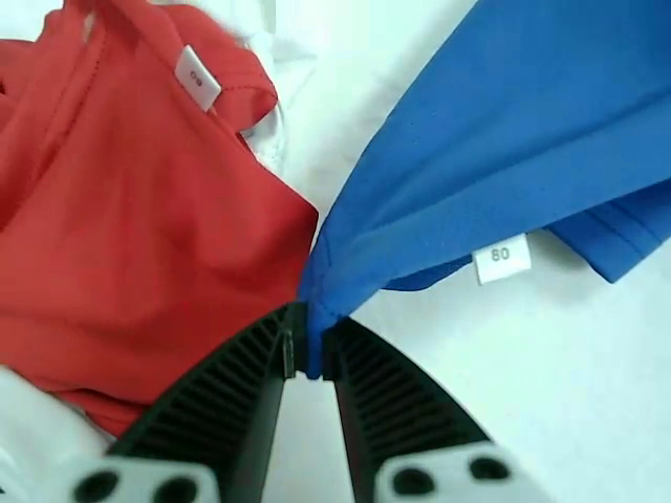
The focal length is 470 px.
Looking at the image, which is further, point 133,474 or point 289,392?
point 289,392

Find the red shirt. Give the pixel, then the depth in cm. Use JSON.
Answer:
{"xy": [136, 209], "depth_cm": 15.9}

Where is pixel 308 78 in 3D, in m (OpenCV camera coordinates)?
(-0.011, -0.071, 0.195)

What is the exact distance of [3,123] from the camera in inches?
6.24

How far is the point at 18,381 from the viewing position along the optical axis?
175 millimetres

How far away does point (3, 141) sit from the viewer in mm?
154

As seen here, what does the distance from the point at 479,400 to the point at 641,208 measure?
90 millimetres

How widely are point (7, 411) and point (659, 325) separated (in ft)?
0.770

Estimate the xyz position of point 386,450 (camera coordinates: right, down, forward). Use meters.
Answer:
(0.009, 0.035, 0.083)

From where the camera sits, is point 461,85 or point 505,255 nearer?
point 505,255

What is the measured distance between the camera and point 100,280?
0.155 metres

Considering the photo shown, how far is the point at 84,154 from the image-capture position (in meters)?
0.157

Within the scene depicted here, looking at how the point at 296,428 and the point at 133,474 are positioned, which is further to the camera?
the point at 296,428

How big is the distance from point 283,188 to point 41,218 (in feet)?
0.255

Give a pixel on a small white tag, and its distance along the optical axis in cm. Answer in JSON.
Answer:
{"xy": [501, 259], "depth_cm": 12.4}

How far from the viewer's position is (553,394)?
0.177m

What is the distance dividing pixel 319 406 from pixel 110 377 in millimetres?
86

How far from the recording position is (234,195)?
0.157m

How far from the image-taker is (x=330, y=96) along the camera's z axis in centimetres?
19.4
